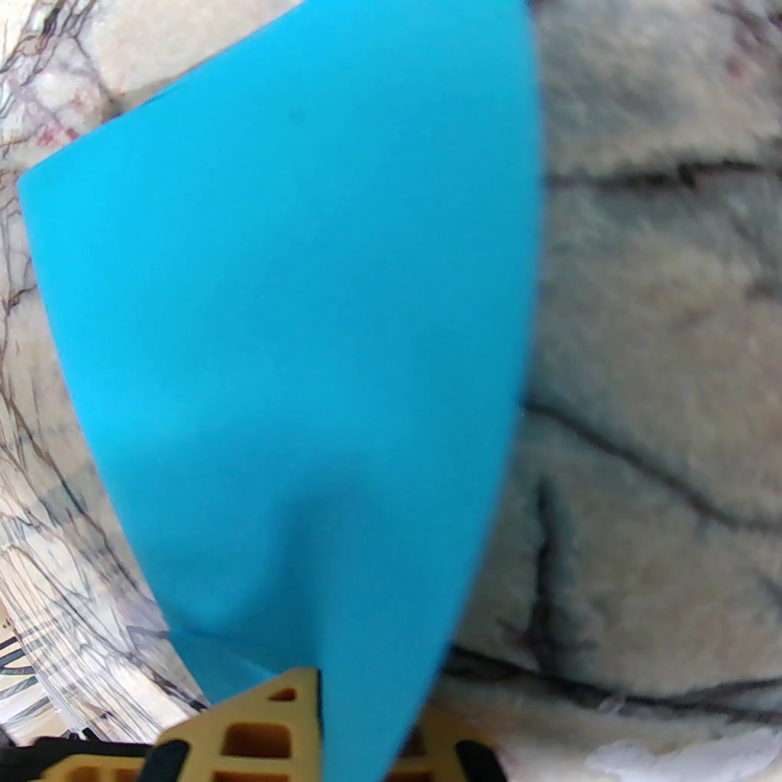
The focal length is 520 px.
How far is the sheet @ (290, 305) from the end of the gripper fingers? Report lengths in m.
0.065 m from the fingertips.

